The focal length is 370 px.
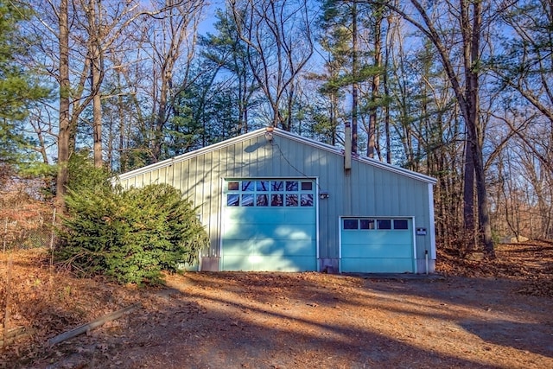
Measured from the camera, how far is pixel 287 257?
1148 cm

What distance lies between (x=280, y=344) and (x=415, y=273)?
7.47m

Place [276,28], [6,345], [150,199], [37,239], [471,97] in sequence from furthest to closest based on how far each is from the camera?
1. [276,28]
2. [471,97]
3. [37,239]
4. [150,199]
5. [6,345]

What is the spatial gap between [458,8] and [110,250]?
13820mm

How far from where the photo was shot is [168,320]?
19.2ft

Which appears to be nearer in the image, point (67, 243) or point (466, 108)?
point (67, 243)

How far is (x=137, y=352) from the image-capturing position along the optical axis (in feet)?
14.5

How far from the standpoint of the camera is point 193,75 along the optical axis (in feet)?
71.8

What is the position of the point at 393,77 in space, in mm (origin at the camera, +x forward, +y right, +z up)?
(20625, 6564, 6007)

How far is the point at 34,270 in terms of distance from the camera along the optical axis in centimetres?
693

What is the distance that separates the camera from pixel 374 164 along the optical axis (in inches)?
454

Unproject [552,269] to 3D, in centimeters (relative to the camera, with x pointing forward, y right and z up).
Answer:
(1026, 770, -236)

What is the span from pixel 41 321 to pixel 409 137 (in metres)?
19.9

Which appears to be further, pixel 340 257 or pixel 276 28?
pixel 276 28

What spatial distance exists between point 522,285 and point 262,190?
7477mm

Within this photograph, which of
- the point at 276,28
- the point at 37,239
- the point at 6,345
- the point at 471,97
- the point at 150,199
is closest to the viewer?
the point at 6,345

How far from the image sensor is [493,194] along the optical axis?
2359cm

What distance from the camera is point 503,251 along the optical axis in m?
16.6

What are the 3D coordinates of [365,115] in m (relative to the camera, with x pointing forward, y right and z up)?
(19.69, 4.74, 3.70)

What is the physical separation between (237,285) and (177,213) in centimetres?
243

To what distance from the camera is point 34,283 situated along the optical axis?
231 inches

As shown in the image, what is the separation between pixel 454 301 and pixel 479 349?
3.20 m
